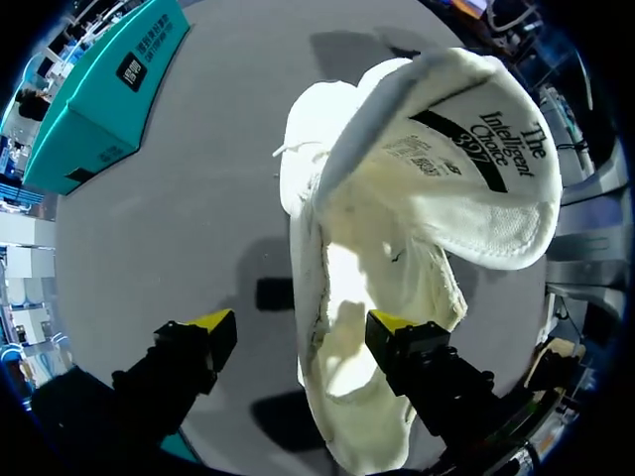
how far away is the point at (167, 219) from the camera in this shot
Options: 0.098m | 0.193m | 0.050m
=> 0.193m
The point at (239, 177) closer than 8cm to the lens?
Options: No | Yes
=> No
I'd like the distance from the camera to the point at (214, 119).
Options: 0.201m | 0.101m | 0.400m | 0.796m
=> 0.201m
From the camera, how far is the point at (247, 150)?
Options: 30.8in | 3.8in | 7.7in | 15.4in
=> 7.7in
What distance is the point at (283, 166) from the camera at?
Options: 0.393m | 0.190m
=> 0.190m
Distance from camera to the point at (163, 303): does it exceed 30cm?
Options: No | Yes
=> No
